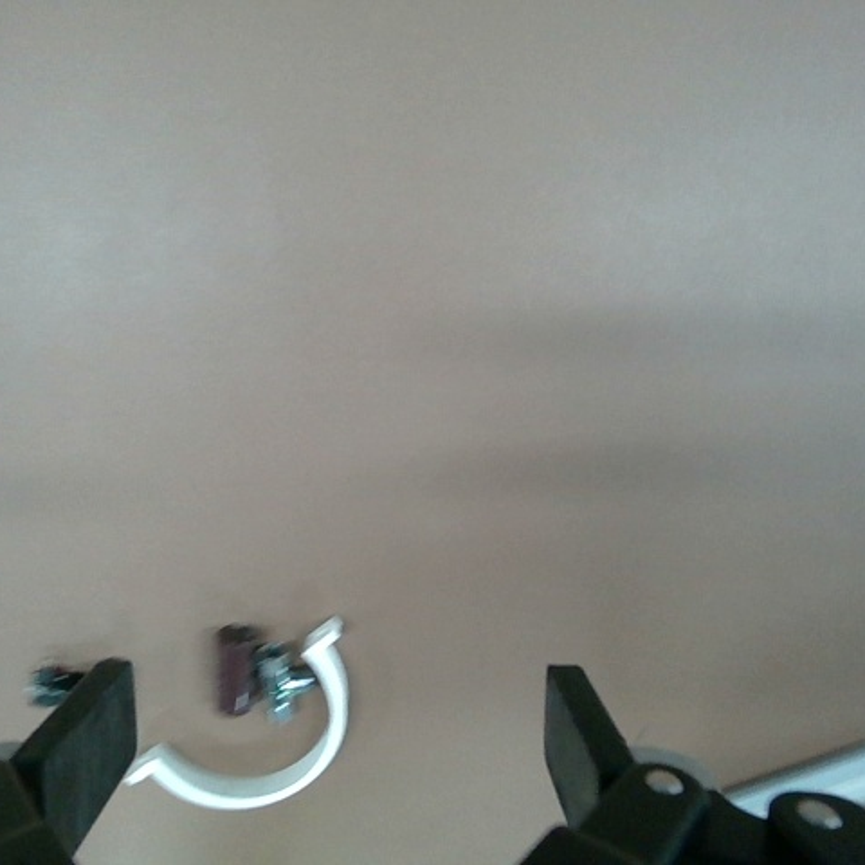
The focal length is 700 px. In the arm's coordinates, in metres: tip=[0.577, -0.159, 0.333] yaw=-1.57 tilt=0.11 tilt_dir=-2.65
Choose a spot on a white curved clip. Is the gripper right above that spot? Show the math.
White curved clip: pixel (184, 779)
Going straight down, the gripper lands at: (345, 440)
Offset right in the image: about -0.131 m
Offset up in the image: about -0.262 m
Image right, in the arm's axes = (cos(yaw), sin(yaw)) = (cos(-1.57), sin(-1.57)) = (0.001, -1.000)
Image up, in the arm's axes = (-sin(yaw), cos(yaw)) = (1.000, 0.001)
Move = offset right * image right + offset up * image up = -0.131 * (0.001, -1.000) + (-0.262) * (1.000, 0.001) = (-0.262, 0.131) m
Goal = tip + move = (0.577, -0.159) + (-0.262, 0.131) = (0.315, -0.028) m
Distance to move = sqrt((-0.262)^2 + 0.131^2) = 0.293 m
Lined up (within 0.02 m)? 0.293 >= 0.02, so no
